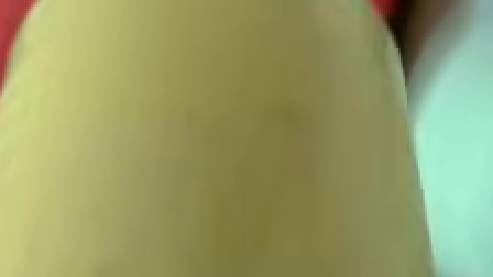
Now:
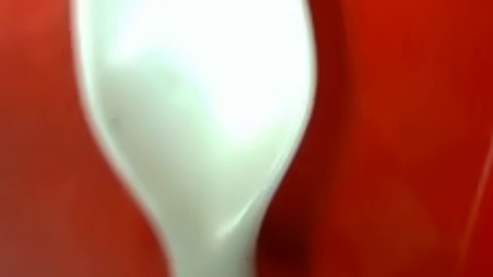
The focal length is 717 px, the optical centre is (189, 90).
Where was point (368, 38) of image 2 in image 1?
out of view
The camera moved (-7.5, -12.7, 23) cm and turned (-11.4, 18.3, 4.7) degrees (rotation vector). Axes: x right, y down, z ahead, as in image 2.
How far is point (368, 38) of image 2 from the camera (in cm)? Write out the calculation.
Match in image 1: out of view, so can't triangulate
Depth by eye ≈ 10.3 cm
